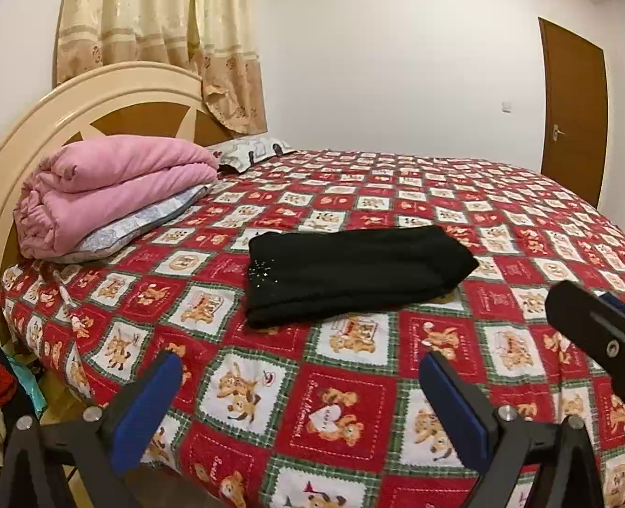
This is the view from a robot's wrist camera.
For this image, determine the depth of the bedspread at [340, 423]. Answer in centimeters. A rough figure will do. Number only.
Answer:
22
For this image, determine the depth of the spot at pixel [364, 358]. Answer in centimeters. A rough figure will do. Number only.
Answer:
27
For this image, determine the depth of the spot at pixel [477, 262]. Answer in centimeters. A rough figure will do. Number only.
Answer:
32
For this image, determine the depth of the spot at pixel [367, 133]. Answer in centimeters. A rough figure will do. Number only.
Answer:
217
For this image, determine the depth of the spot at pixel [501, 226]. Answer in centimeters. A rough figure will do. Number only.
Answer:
56
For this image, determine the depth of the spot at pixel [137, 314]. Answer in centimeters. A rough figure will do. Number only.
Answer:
33
